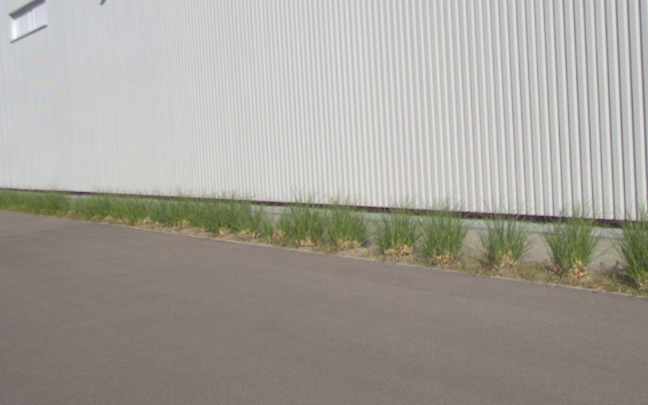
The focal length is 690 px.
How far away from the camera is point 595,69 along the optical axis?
26.5 ft

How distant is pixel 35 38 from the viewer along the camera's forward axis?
25046 mm

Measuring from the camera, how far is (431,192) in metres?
10.6

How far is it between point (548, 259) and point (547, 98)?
8.80 ft

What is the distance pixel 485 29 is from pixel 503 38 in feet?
1.14

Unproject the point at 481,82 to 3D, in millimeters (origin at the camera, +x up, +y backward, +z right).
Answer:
(1660, -9529, 2262)

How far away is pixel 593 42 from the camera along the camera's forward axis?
8.03m

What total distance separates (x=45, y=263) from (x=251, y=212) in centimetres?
290

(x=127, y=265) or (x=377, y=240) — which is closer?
(x=377, y=240)

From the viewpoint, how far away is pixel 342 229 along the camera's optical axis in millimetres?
8550

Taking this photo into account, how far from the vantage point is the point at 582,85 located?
825 centimetres

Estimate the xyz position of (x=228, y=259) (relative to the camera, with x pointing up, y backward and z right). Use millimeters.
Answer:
(-682, -8976, -1152)

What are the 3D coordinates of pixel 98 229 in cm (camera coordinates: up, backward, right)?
(-46, -1393, -424)

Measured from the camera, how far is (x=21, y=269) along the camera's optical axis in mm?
9949

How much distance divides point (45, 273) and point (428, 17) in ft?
20.6

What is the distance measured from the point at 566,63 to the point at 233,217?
17.5ft

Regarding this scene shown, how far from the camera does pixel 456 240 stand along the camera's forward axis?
706 cm

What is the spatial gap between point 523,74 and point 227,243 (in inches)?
190

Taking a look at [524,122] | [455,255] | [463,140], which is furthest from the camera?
[463,140]

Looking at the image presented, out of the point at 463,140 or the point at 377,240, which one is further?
the point at 463,140

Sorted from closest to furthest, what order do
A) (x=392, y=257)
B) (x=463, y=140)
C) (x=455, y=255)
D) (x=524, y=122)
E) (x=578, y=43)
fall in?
(x=455, y=255), (x=392, y=257), (x=578, y=43), (x=524, y=122), (x=463, y=140)

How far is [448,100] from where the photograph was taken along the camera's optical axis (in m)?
10.1
